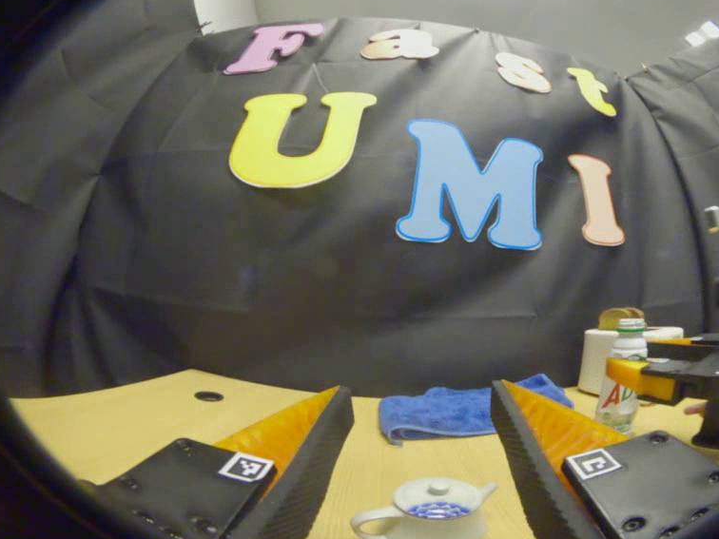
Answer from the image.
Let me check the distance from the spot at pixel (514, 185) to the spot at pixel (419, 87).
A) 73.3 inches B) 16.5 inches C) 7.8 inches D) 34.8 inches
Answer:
B
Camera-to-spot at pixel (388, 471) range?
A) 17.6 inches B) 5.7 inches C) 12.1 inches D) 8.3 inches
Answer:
C
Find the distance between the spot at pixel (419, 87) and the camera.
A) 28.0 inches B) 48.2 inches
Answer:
A
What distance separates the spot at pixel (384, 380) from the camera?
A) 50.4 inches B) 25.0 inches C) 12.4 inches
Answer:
B
